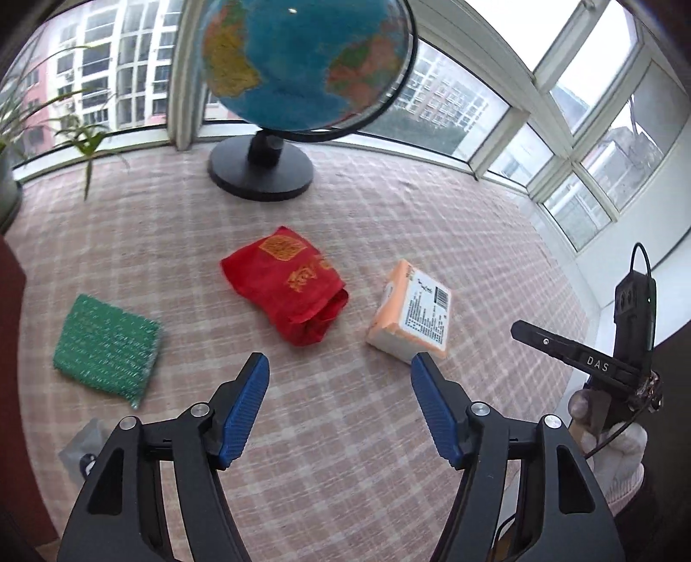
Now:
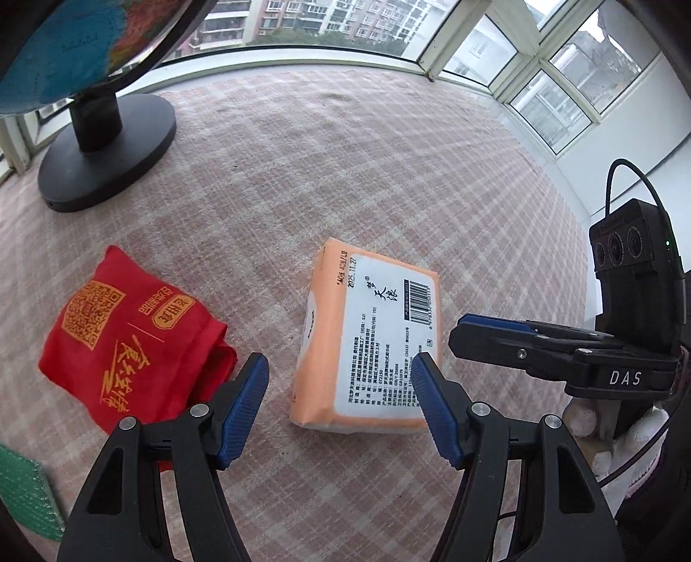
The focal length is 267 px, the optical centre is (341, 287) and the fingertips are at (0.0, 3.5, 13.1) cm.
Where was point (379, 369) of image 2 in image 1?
[420, 317]
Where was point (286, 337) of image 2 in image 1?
[369, 304]
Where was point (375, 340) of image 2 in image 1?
[419, 304]
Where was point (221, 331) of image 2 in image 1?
[343, 285]
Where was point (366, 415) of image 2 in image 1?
[412, 334]
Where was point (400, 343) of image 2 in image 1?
[431, 311]
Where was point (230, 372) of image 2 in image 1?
[344, 305]
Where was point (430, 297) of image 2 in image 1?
[448, 298]
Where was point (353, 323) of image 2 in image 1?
[410, 295]
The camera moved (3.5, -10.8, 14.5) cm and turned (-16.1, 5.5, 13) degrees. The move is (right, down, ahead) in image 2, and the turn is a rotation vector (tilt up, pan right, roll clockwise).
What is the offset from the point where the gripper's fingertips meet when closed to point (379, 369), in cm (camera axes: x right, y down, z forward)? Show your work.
Match in image 1: (420, 317)
Lens distortion: small
Corrected for the turn = (420, 317) rotated by (16.1, -5.5, -13) degrees = (390, 227)
Shift in y = 227 - 369 = -142 px
Pixels from centre = 227 - 287 = -60 px
Depth = (focal length × move down - pixels from centre × move ahead) / shift = (267 × (-10.8) - (-60) × 14.5) / (-142) = (-2883.6 - (-870)) / (-142) = -2013.6 / (-142) = 14.2 cm
Right of the camera ≈ 2.1 cm
Down from the camera ≈ 4.6 cm
Offset = (right, down, depth) - fingertips = (2.1, 4.6, 14.2) - (0.0, 3.5, 13.1) = (2.1, 1.1, 1.1) cm
Would the fingertips close on that exact spot? maybe
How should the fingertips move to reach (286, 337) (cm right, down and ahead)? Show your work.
Match in image 1: (369, 304)
Lens distortion: small
Corrected for the turn = (369, 304) rotated by (16.1, -5.5, -13) degrees = (338, 225)
Shift in y = 225 - 337 = -112 px
Pixels from centre = 225 - 287 = -62 px
Depth = (focal length × move down - pixels from centre × move ahead) / shift = (267 × (-10.8) - (-62) × 14.5) / (-112) = (-2883.6 - (-899)) / (-112) = -1984.6 / (-112) = 17.7 cm
Right of the camera = (x - centre x) × depth / focal length = (286 - 341) × 17.7 / 267 = -3.6 cm
Down from the camera = (y - centre y) × depth / focal length = (337 - 287) × 17.7 / 267 = 3.3 cm
Offset = (right, down, depth) - fingertips = (-3.6, 3.3, 17.7) - (0.0, 3.5, 13.1) = (-3.6, -0.2, 4.6) cm
Would the fingertips close on that exact spot? no
